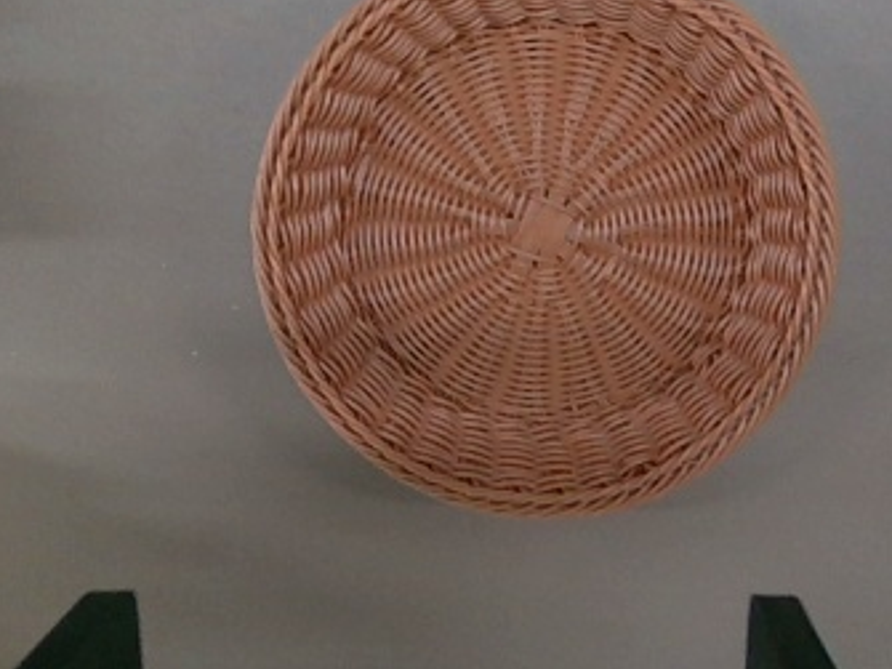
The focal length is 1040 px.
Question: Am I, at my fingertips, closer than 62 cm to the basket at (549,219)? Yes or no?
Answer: Yes

